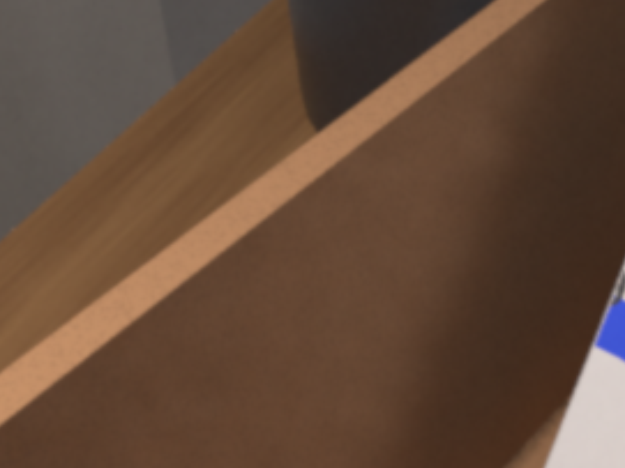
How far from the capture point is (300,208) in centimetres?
29.5

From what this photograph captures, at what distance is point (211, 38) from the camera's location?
2.207 m

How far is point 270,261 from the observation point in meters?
0.295

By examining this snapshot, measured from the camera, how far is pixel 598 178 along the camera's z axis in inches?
16.00

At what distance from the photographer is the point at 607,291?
450mm
